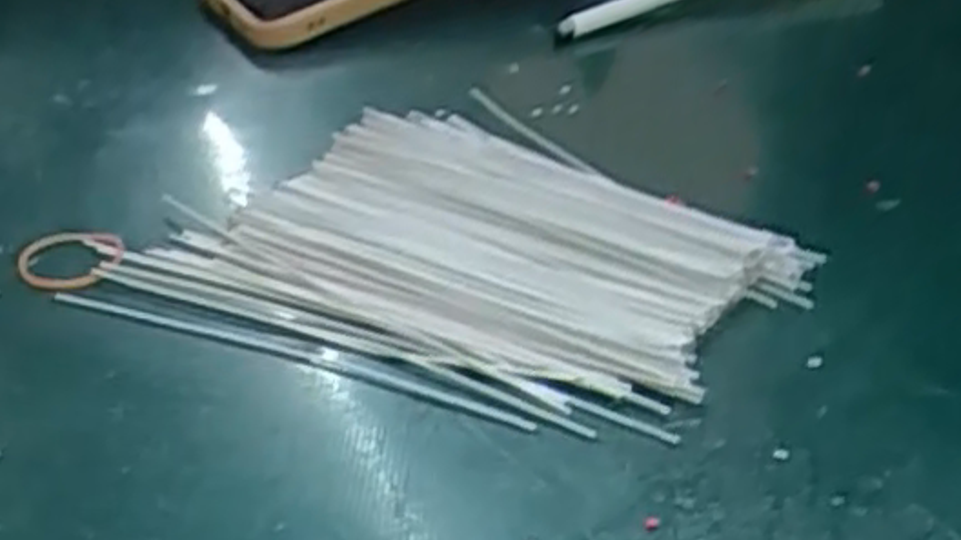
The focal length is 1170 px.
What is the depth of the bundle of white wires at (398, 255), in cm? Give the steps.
Endpoints: (68, 302), (823, 259)
True span ≈ 20.5 cm
Apparent span = √((823 − 68)² + (302 − 259)²) = 756 px
Distance from the camera = focal length × true span ÷ apparent span = 1170 × 20.5 ÷ 756 = 31.7 cm
